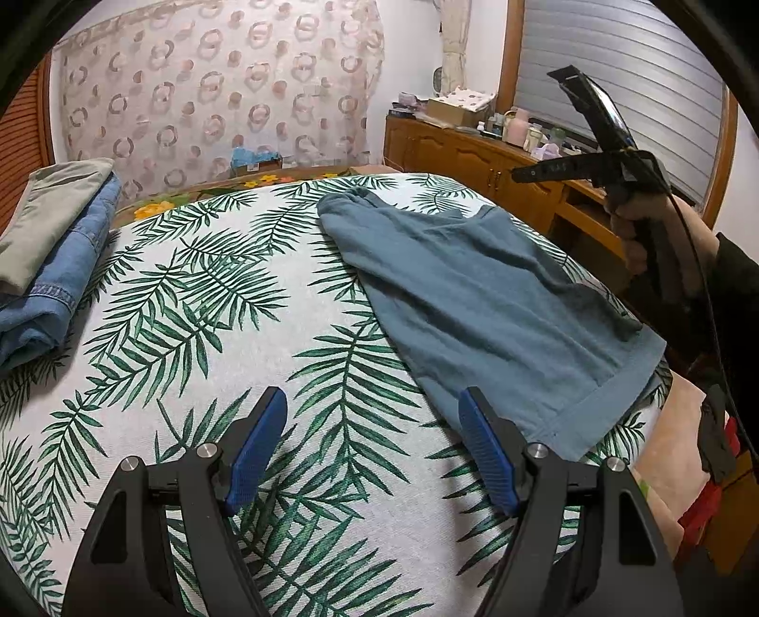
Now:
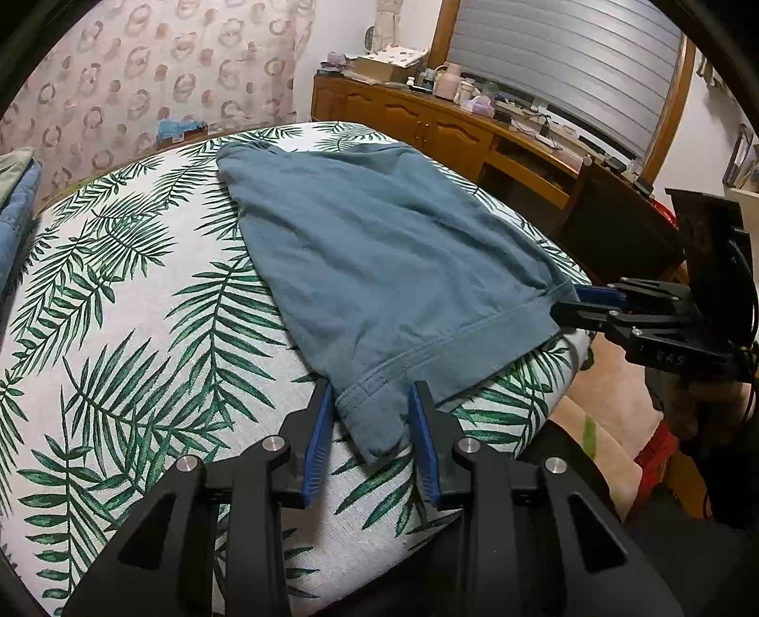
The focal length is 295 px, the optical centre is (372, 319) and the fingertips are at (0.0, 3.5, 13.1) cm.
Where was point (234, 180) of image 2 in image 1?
[345, 239]
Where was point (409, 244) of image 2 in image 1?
[522, 317]
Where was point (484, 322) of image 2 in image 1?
[590, 397]
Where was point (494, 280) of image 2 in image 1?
[593, 352]
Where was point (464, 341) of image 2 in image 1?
[578, 417]
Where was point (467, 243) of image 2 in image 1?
[568, 315]
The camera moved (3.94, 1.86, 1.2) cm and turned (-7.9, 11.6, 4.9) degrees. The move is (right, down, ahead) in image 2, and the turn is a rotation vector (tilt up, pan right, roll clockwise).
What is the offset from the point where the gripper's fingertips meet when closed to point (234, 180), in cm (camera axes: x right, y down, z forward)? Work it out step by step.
In image 1: (345, 239)
Lens distortion: too large to triangulate
Depth ≈ 20.6 cm
Right of the camera ≈ -11.4 cm
Down from the camera ≈ -11.6 cm
Offset = (right, down, depth) - fingertips = (-11.4, -11.6, 20.6) - (0.0, 3.5, 13.1) = (-11.4, -15.1, 7.5) cm
Between the fingers? no
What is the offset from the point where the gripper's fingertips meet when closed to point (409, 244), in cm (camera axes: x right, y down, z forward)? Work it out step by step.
In image 1: (522, 317)
Lens distortion: too large to triangulate
Depth ≈ 17.8 cm
Right of the camera ≈ 2.3 cm
Down from the camera ≈ -4.7 cm
Offset = (right, down, depth) - fingertips = (2.3, -4.7, 17.8) - (0.0, 3.5, 13.1) = (2.3, -8.2, 4.7) cm
Between the fingers? no
